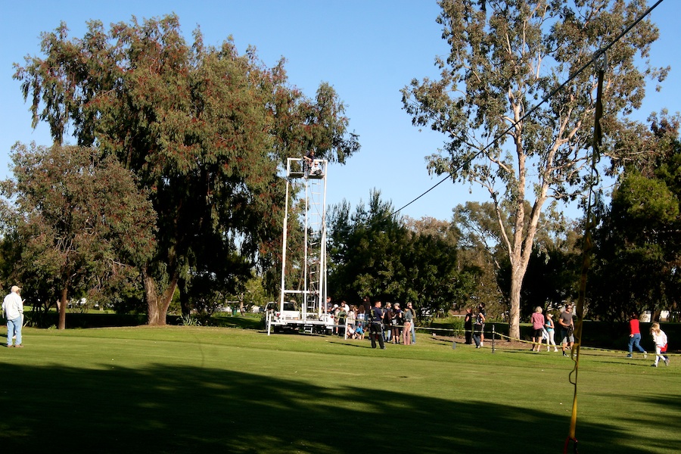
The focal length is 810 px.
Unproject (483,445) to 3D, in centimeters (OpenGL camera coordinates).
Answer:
(161, -245, -907)

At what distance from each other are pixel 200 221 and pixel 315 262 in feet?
30.2

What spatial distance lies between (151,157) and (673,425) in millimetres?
35718

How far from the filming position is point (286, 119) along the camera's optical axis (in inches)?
1986

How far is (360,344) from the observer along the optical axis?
32.8 m

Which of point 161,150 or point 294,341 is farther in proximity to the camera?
point 161,150

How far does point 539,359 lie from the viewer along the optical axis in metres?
27.9

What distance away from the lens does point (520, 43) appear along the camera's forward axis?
49219 millimetres

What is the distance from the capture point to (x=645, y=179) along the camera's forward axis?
48.0m

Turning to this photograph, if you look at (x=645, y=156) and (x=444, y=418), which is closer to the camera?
(x=444, y=418)

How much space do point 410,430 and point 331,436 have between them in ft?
4.01

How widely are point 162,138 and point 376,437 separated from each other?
34774 millimetres

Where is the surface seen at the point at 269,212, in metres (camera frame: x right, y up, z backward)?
(-4.03, 0.84, -45.94)

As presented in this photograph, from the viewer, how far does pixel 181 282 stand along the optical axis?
50.8 meters

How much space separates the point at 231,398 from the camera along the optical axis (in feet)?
40.4

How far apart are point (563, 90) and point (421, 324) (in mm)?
23218

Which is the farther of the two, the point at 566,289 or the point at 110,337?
the point at 566,289

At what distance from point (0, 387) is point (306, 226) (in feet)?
94.2

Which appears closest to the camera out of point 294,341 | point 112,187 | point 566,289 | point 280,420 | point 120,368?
point 280,420

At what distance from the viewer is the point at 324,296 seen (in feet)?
128

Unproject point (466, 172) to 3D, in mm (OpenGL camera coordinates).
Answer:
(7561, 3292, -48406)

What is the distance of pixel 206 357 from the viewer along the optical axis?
21.8 meters

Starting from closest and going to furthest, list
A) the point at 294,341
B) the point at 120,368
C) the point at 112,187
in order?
the point at 120,368, the point at 294,341, the point at 112,187
